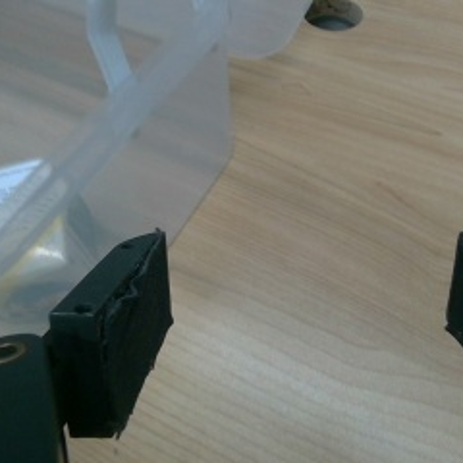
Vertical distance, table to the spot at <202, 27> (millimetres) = 97
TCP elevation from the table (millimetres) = 99
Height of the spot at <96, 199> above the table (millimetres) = 63
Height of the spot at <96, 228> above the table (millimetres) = 51
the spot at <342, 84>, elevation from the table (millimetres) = 0
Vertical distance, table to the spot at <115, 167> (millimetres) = 67
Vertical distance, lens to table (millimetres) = 198
